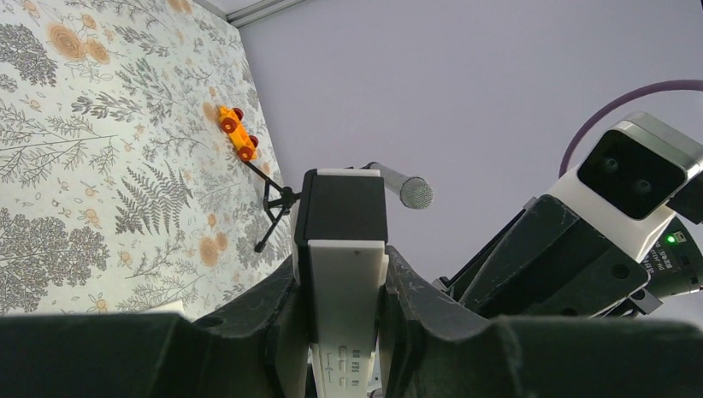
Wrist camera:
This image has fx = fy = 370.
Comparing the white remote control at column 345, row 287 with point column 39, row 46, the nearer to the camera is the white remote control at column 345, row 287.
Between point column 118, row 77 and point column 328, row 115, the object deeper in the scene is point column 328, row 115.
Between point column 307, row 151 and point column 180, row 152, the nearer to the camera turns out to be point column 180, row 152.
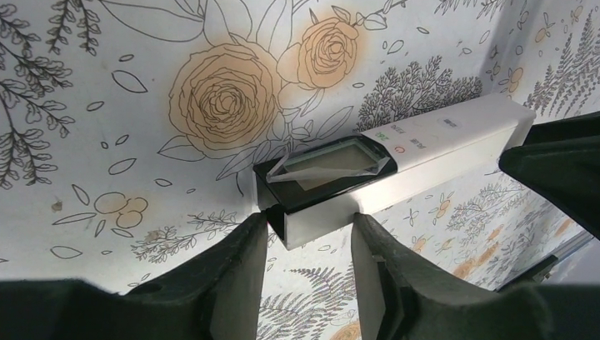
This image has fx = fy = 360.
Comparing point column 289, row 235 with the remote control at column 431, row 152, the nearer to the camera is point column 289, row 235.
Between point column 293, row 227 and point column 22, row 83, the object deeper in the scene is point column 293, row 227.
Between point column 75, row 229 and point column 393, row 338, the nearer to the camera turns out to be point column 393, row 338.
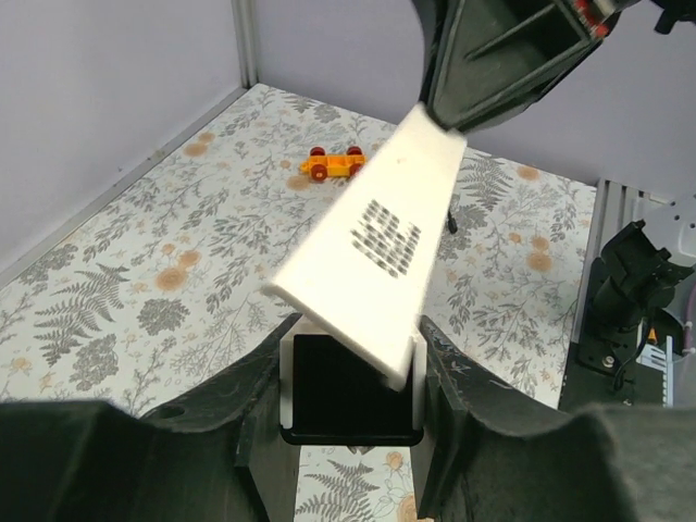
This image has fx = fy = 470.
Comparing point column 312, row 410 with point column 575, row 106, the nearer to the camera is point column 312, row 410.
Between point column 375, row 104 and point column 500, row 46, the object deeper in the scene is point column 375, row 104.
Between point column 277, row 165 and point column 11, row 206, the nearer to the camera turns out to be point column 11, row 206.
